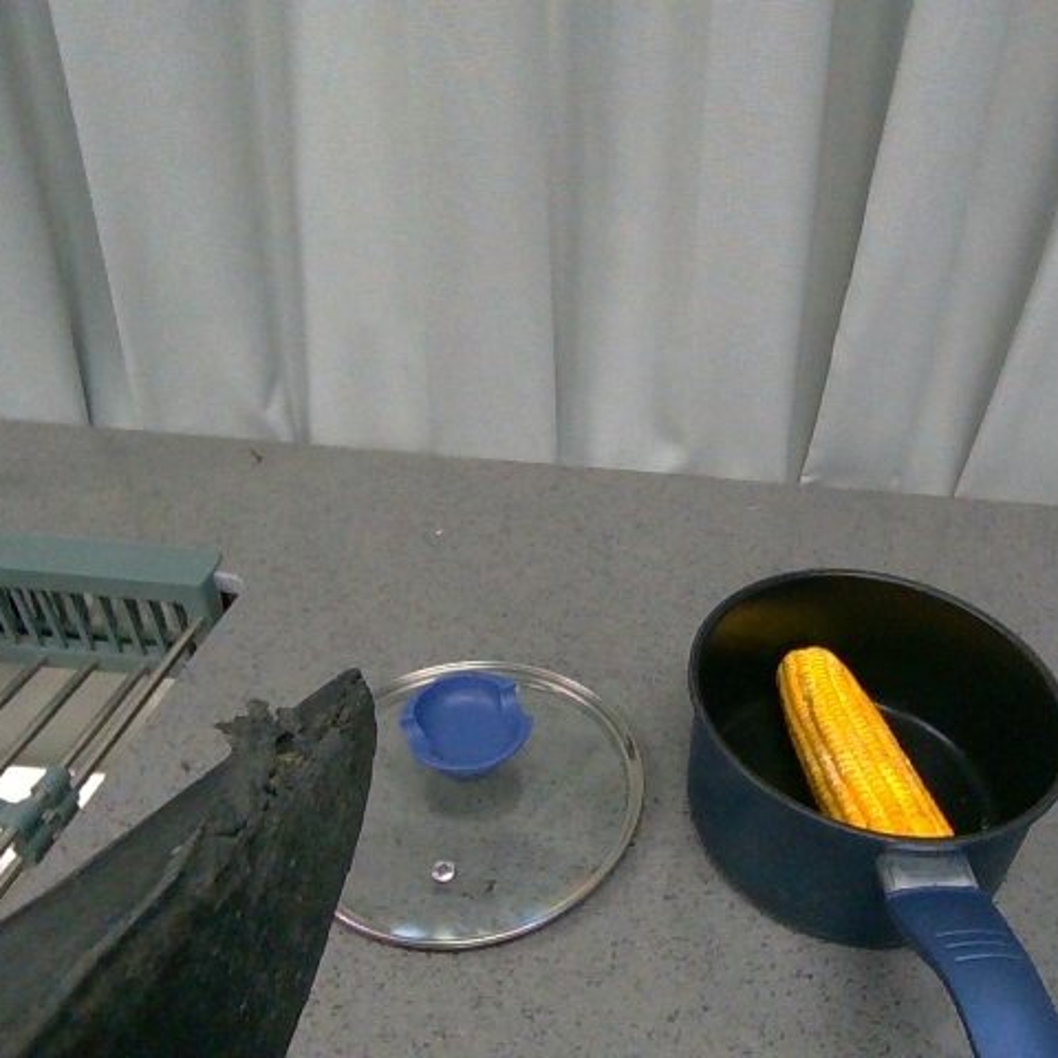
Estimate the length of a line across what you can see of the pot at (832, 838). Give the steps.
Real size ≈ 15.0 cm
Edges: (692, 812), (1041, 815)
Apparent size = √((1041 - 692)² + (815 - 812)²) = 349 px
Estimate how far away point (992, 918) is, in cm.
30.0
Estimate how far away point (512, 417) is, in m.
0.70
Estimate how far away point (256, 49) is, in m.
0.57
